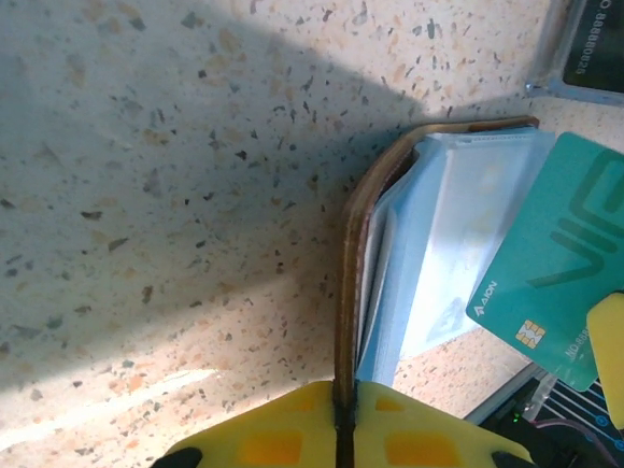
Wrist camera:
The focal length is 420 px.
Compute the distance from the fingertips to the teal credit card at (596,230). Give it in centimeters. 11.0 centimeters
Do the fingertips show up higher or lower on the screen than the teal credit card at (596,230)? lower
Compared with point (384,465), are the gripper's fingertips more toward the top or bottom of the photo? top
